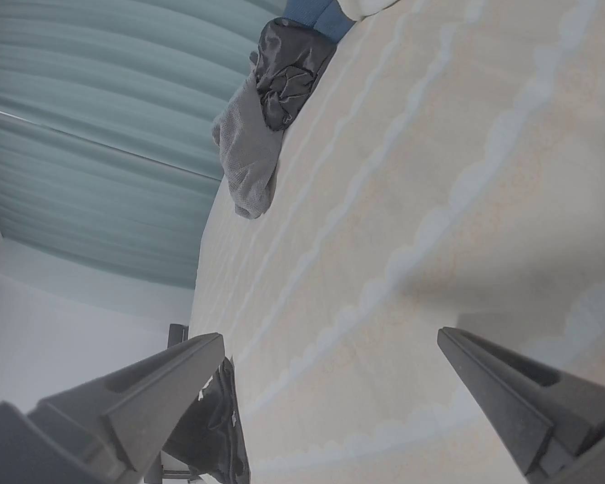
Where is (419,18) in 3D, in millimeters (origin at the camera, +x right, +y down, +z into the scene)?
(96, -187, 131)

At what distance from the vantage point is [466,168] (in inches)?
3.83

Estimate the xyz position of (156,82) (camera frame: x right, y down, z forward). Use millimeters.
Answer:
(-918, -934, 1121)

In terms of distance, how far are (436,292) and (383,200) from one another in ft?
0.228

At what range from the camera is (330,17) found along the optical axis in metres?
0.232

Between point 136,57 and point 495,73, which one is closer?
point 495,73

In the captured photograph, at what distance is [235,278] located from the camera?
0.467 metres

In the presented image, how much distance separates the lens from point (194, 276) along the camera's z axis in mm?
2584

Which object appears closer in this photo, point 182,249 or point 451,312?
point 451,312

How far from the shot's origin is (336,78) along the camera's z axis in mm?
251

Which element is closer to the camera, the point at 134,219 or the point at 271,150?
the point at 271,150

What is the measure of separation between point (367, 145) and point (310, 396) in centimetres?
20.8

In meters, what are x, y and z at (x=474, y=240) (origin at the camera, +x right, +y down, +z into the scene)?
(0.077, 0.001, 0.091)

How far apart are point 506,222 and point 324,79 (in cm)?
31.0

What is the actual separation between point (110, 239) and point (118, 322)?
0.996 m

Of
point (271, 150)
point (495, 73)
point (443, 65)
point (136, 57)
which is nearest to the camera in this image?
point (495, 73)

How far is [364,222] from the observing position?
16.2cm

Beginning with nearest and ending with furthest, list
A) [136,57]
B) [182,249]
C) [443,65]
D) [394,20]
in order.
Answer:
1. [443,65]
2. [394,20]
3. [136,57]
4. [182,249]

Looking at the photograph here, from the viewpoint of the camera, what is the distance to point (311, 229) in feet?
0.745

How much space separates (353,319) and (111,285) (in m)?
3.056

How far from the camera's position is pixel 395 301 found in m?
0.125

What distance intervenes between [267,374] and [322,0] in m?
0.463

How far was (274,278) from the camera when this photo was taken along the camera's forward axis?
0.288 meters
